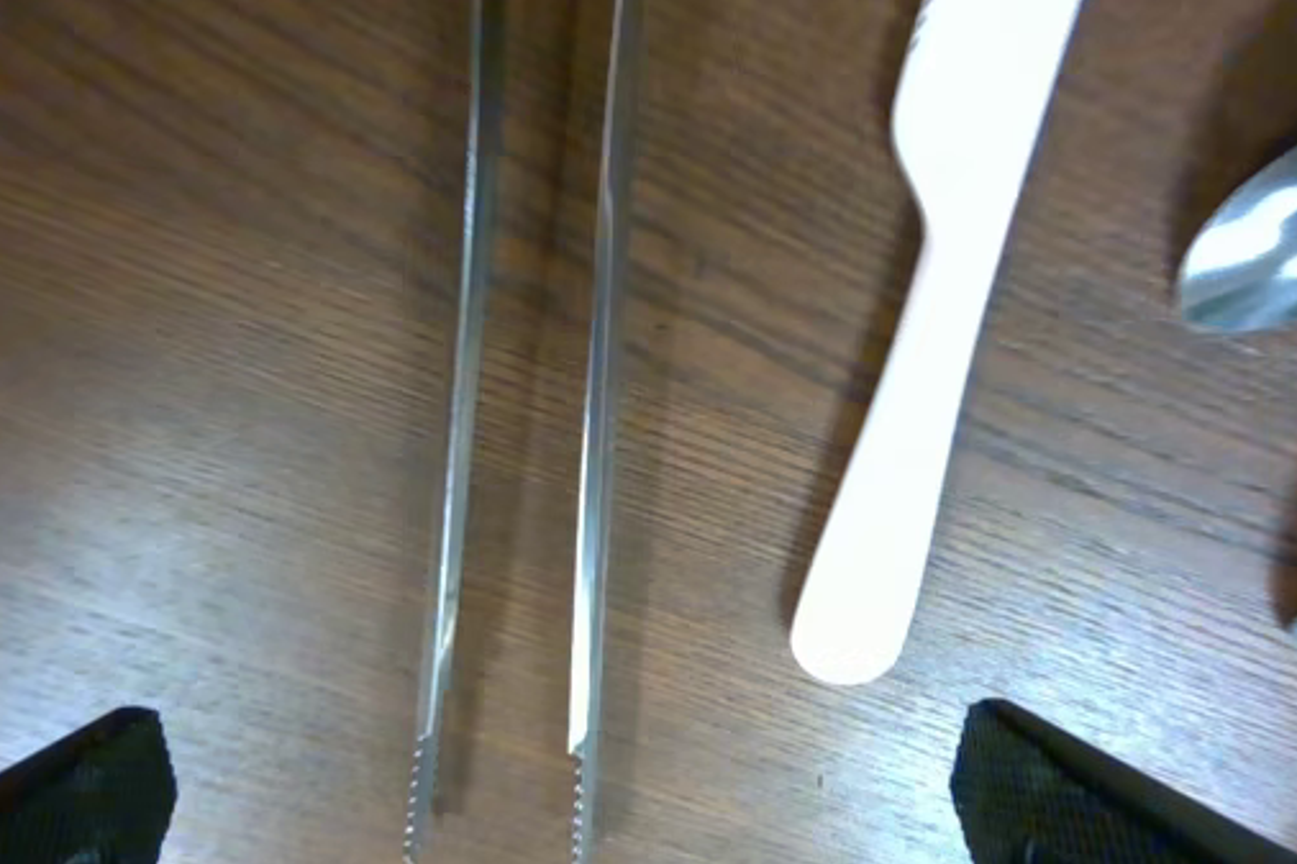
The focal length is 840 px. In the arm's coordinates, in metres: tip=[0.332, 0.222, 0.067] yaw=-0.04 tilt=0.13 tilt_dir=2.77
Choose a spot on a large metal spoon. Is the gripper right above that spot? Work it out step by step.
Large metal spoon: at (1288, 257)
Going straight down, the gripper lands at: (612, 468)
Offset right in the image ≈ 0.105 m
Offset up in the image ≈ 0.046 m
Image right, in the arm's axes = (cos(yaw), sin(yaw)) = (cos(-0.04), sin(-0.04)) = (0.999, -0.040)
Image up, in the arm's axes = (-sin(yaw), cos(yaw)) = (0.040, 0.999)
Move = offset right · image right + offset up · image up = 0.105 · (0.999, -0.040) + 0.046 · (0.040, 0.999) = (0.107, 0.042) m
New position = tip + move = (0.332, 0.222) + (0.107, 0.042) = (0.439, 0.264) m
Distance to move = √(0.107² + 0.042²) = 0.115 m
Lined up (within 0.02 m)? 0.115 ≥ 0.02, so no
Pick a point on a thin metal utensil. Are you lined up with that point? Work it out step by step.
Thin metal utensil: at (431, 757)
Going straight down, the gripper lands at: (612, 468)
Offset right in the image ≈ -0.042 m
Offset up in the image ≈ -0.081 m
Image right, in the arm's axes = (cos(yaw), sin(yaw)) = (cos(-0.04), sin(-0.04)) = (0.999, -0.040)
Image up, in the arm's axes = (-sin(yaw), cos(yaw)) = (0.040, 0.999)
Move = offset right · image right + offset up · image up = -0.042 · (0.999, -0.040) + (-0.081) · (0.040, 0.999) = (-0.045, -0.079) m
New position = tip + move = (0.332, 0.222) + (-0.045, -0.079) = (0.287, 0.143) m
Distance to move = √((-0.045)² + (-0.079)²) = 0.091 m
Lined up (within 0.02 m)? 0.091 ≥ 0.02, so no
